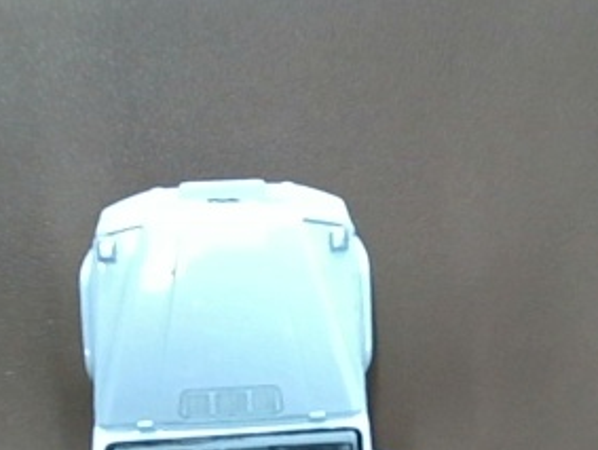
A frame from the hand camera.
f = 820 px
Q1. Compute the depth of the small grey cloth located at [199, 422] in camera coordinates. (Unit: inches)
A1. This photo doesn't show any small grey cloth.

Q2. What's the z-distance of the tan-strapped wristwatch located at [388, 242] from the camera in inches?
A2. The camera can't see the tan-strapped wristwatch from here.

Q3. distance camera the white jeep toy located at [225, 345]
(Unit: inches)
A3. Maybe 5.2 inches.

